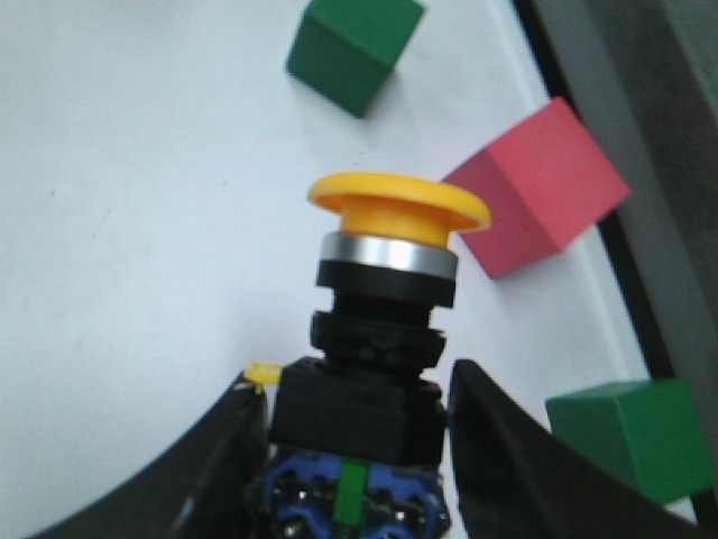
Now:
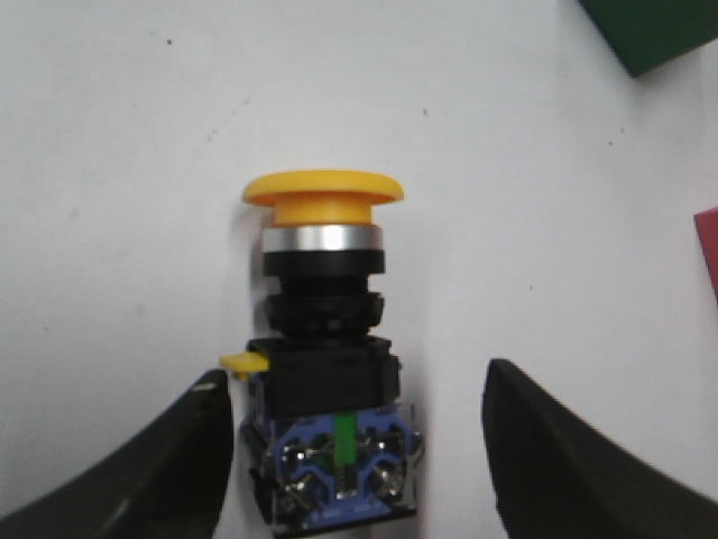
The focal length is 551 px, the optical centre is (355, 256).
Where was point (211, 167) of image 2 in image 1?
[97, 254]
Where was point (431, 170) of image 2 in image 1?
[238, 214]
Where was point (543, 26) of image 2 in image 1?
[288, 107]
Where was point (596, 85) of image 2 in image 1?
[335, 131]
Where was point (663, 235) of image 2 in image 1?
hidden
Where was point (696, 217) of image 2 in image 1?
hidden
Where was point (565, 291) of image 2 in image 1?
hidden
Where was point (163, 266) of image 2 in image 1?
[84, 317]
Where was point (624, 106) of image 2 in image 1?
[358, 137]
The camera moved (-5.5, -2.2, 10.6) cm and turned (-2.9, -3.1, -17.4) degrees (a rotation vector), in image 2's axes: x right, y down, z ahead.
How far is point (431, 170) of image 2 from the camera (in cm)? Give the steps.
In image 1: (238, 214)
Lens distortion: small
With the camera's turn undone = (238, 214) rotated by (2.9, 3.1, 17.4) degrees = (290, 158)
Shift in x = 290 − 431 = -141 px
Pixels from centre = 290 − 355 = -65 px
Depth = (focal length × move right − pixels from centre × move ahead) ÷ shift = (551 × (-5.5) − (-65) × 10.6) ÷ (-141) = (-3030.5 − (-689)) ÷ (-141) = -2341.5 ÷ (-141) = 16.6 cm
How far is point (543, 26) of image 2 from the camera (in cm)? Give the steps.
In image 1: (288, 107)
Lens distortion: small
With the camera's turn undone = (288, 107) rotated by (2.9, 3.1, 17.4) degrees = (369, 69)
Shift in x = 369 − 543 = -174 px
Pixels from centre = 369 − 355 = 14 px
Depth = (focal length × move right − pixels from centre × move ahead) ÷ shift = (551 × (-5.5) − 14 × 10.6) ÷ (-174) = (-3030.5 − 148.4) ÷ (-174) = -3178.9 ÷ (-174) = 18.3 cm
